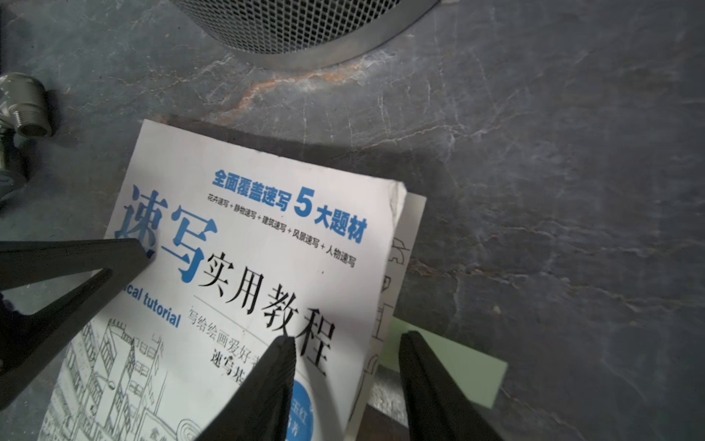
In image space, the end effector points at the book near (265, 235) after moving up.
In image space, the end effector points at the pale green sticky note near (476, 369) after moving down.
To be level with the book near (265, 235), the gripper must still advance 0.04 m.
